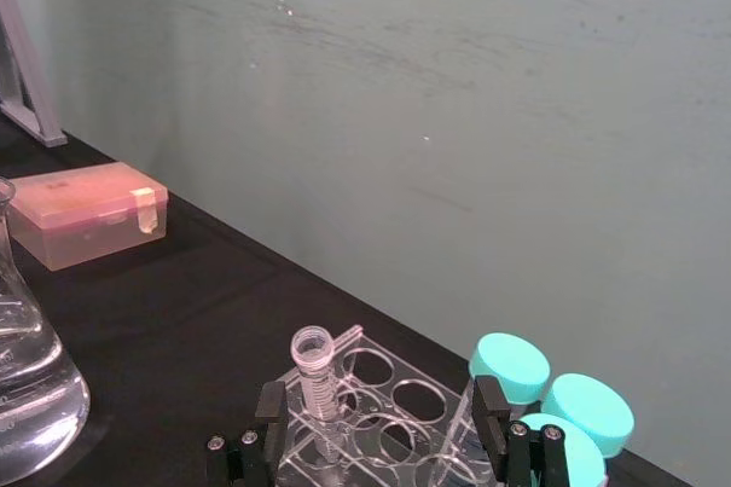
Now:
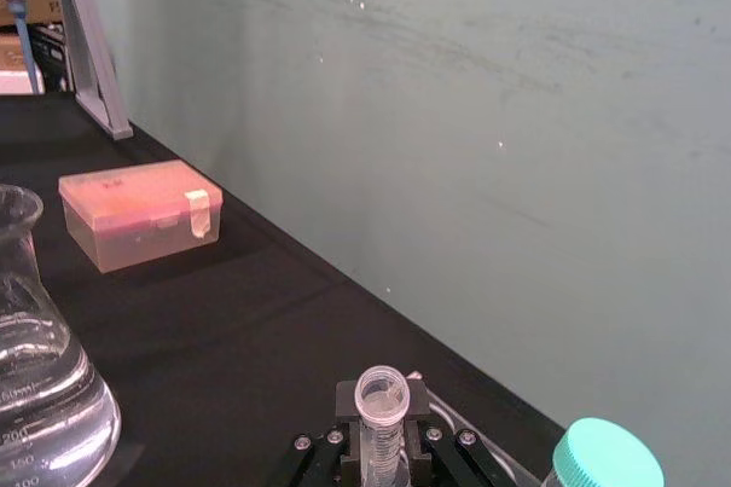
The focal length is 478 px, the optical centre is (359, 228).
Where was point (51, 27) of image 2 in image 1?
out of view
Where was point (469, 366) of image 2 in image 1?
[407, 331]
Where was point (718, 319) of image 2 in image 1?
[618, 281]
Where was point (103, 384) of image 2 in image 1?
[73, 365]
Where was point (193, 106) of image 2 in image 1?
[123, 116]
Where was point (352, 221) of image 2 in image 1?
[292, 220]
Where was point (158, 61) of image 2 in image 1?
[82, 70]
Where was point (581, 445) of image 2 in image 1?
[488, 352]
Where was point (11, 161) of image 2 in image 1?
out of view
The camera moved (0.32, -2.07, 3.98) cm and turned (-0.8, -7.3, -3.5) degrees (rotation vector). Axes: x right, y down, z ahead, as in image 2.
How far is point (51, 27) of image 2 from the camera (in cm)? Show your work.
Match in image 1: out of view, so can't triangulate
Estimated depth ≈ 147.7 cm
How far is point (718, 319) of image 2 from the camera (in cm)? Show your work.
Match in image 1: (618, 281)
Lens distortion: small
With the camera's turn undone = (618, 281) rotated by (0.8, 7.3, 3.5) degrees = (699, 297)
Disparity in y = 297 - 319 = -22 px
Pixels from centre = 297 - 228 = 69 px
Depth = (focal length · move down - pixels from centre · move ahead) / disparity = (478 · (-2.07) - 69 · 3.98) / (-22) = (-989.46 - 274.62) / (-22) = -1264.08 / (-22) = 57.5 cm
